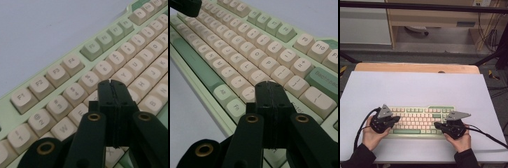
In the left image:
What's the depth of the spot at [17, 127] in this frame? around 12.3 centimeters
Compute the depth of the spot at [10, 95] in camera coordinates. around 14.5 centimeters
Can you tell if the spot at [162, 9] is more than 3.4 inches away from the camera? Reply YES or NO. YES
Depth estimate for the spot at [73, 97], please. around 13.5 centimeters
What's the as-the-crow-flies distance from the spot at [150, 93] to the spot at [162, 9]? around 13.9 centimeters
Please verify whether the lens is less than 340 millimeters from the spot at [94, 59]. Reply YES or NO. YES
